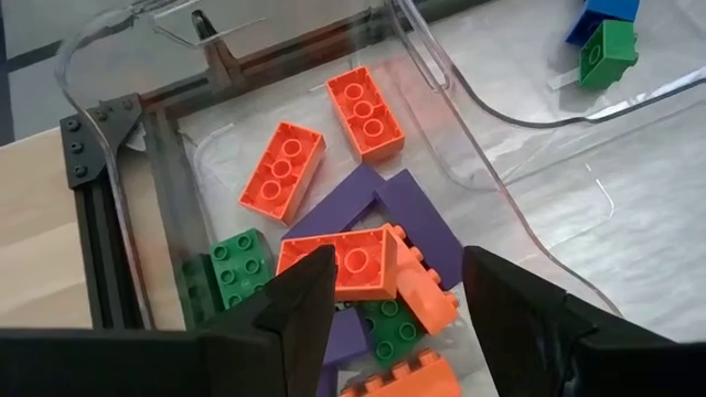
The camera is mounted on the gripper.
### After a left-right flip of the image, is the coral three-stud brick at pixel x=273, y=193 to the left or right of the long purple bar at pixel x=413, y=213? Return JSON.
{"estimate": "right"}

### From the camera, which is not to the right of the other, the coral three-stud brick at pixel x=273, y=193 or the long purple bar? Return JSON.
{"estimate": "the coral three-stud brick"}

